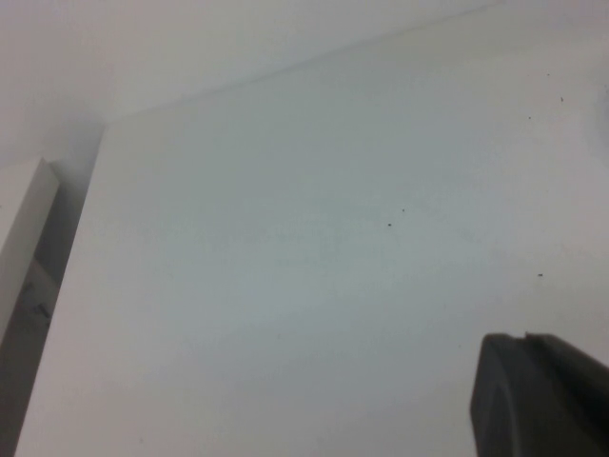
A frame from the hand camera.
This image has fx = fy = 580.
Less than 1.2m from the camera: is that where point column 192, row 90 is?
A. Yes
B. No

A

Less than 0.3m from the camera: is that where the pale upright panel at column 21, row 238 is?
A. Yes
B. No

B

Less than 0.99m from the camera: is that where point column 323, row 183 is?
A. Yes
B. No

A

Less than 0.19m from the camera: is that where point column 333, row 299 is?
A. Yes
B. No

B

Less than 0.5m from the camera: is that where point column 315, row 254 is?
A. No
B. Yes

B

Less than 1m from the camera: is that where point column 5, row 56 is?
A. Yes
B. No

A

